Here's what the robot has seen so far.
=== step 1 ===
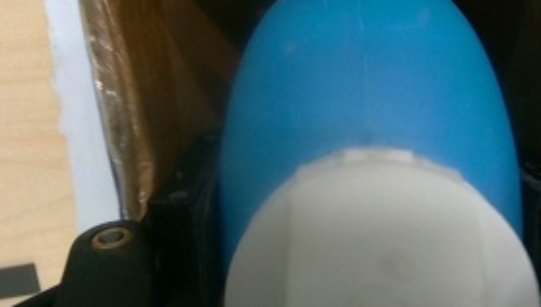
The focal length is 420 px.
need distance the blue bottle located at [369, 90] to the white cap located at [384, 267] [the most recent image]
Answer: 2.6 centimetres
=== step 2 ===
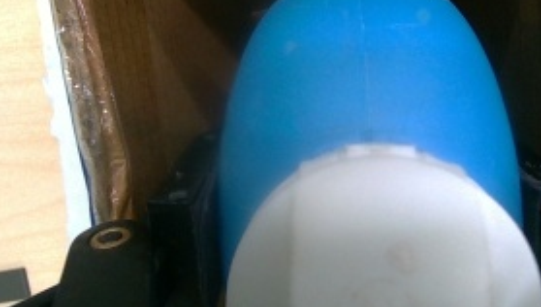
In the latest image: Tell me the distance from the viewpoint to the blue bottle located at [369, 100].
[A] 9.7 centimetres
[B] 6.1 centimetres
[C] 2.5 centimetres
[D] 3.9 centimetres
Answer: B
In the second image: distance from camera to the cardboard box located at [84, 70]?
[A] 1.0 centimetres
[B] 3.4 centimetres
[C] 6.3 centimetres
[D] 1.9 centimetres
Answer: C
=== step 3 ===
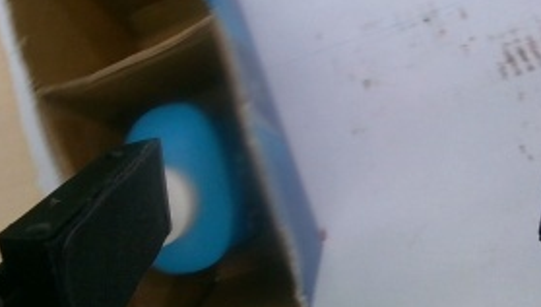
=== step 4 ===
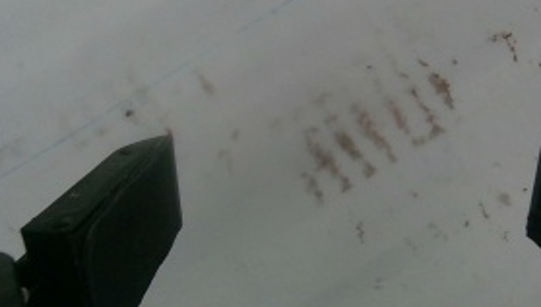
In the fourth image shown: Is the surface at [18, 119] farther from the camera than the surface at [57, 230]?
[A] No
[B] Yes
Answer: B
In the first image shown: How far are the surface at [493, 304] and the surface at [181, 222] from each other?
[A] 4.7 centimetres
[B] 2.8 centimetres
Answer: A
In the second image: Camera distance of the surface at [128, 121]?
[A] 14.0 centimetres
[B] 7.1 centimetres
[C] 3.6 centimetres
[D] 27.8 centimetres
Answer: B
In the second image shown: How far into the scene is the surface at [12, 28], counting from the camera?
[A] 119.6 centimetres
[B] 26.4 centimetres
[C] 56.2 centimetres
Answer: B
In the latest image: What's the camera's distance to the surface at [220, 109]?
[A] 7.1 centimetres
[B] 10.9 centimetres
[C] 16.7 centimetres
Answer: C
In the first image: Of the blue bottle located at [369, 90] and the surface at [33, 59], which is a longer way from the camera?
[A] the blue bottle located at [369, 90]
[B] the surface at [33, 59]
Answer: B
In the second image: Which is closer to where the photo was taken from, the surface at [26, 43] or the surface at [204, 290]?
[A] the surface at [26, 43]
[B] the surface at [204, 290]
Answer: B
